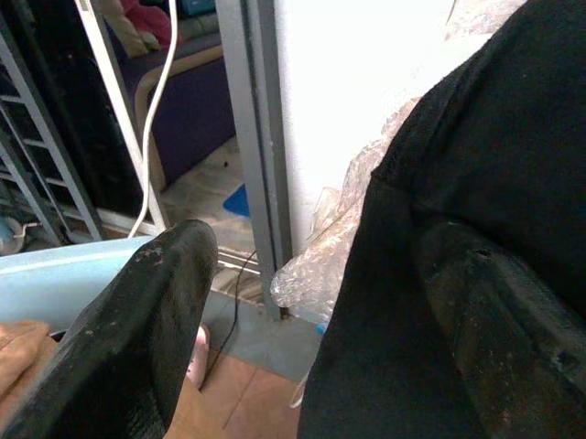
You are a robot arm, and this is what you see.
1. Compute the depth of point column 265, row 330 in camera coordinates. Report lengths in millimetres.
Roughly 961 millimetres.
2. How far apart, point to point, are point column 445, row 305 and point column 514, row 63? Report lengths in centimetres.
Roughly 5.8 centimetres.
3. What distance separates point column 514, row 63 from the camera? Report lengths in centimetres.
Roughly 8.6 centimetres.
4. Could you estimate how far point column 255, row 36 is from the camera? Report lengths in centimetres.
Roughly 56.5 centimetres.
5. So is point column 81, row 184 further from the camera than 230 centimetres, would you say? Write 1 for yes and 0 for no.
0
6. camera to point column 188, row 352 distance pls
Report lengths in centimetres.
Roughly 8.1 centimetres.
